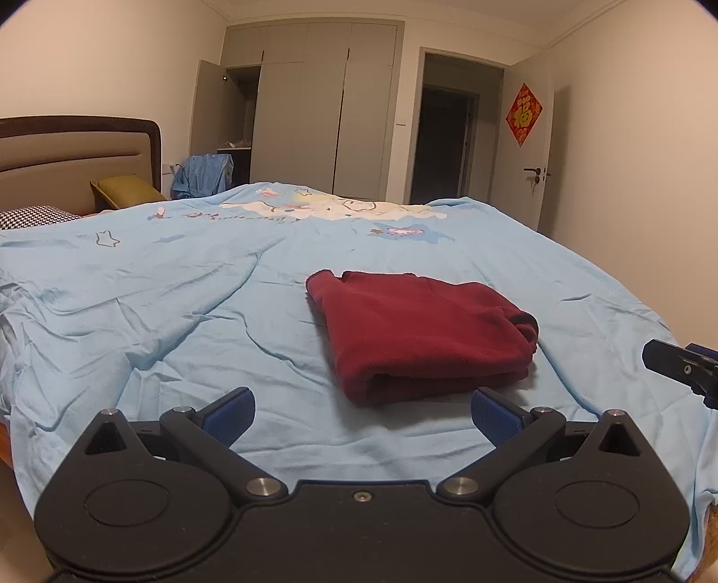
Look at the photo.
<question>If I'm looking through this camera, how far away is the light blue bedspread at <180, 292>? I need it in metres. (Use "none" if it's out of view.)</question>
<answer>Around 0.43 m.</answer>
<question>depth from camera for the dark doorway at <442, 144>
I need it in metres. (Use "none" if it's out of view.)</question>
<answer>Around 4.20 m.</answer>
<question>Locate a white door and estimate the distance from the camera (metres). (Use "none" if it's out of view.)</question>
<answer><534, 157>, 2.14 m</answer>
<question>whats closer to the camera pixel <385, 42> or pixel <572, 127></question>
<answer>Pixel <572, 127>.</answer>
